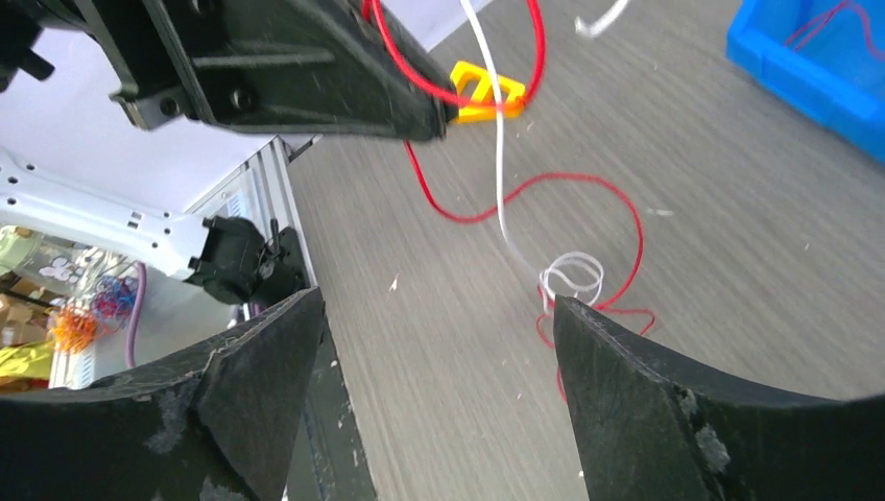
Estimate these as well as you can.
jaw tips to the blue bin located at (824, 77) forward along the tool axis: 24cm
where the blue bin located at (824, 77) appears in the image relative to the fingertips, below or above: above
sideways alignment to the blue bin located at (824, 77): right 29cm
